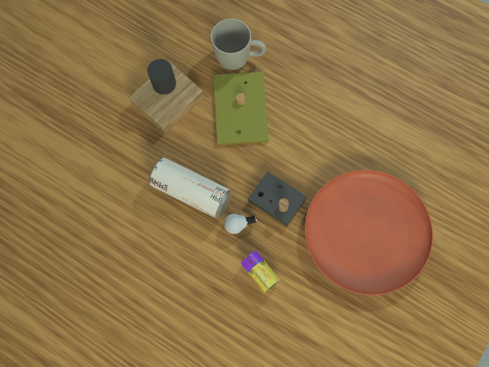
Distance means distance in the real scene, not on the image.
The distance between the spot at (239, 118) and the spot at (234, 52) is 14 centimeters.
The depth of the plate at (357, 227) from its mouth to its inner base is 2 centimeters.
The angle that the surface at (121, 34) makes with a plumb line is 90 degrees.
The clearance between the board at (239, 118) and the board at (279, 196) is 6 centimeters.
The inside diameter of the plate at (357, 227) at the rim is 21 centimeters.
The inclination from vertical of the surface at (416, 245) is 72 degrees.
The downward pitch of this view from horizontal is 73 degrees.
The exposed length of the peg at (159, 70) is 5 centimeters.
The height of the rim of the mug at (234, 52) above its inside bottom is 6 centimeters.
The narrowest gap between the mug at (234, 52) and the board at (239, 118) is 1 centimeter.
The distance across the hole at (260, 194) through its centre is 1 centimeter.
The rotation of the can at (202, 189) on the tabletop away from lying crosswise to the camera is 27 degrees.
